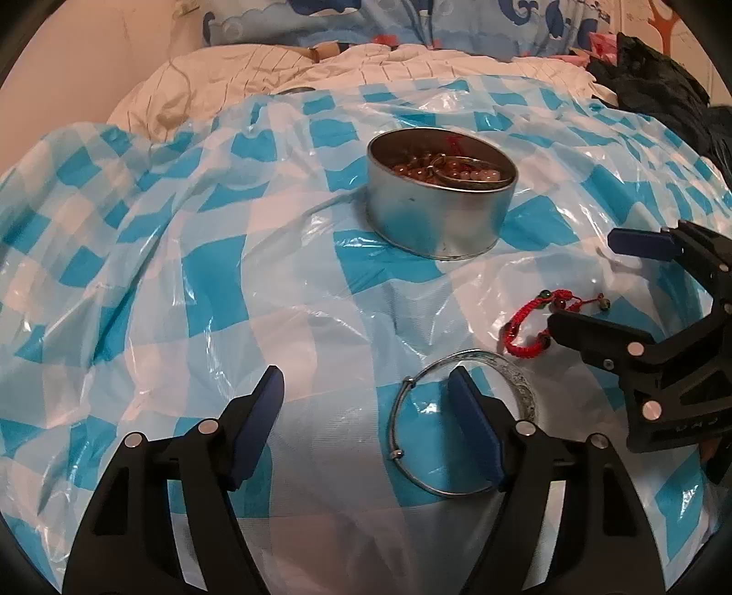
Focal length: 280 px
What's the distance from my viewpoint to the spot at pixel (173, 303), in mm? 154mm or so.
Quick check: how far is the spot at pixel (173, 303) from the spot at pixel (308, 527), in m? I'd say 0.152m.
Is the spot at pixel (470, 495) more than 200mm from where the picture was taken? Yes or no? no
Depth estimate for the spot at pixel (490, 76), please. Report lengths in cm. Maybe 37.1cm.
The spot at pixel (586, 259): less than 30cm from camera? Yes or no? yes
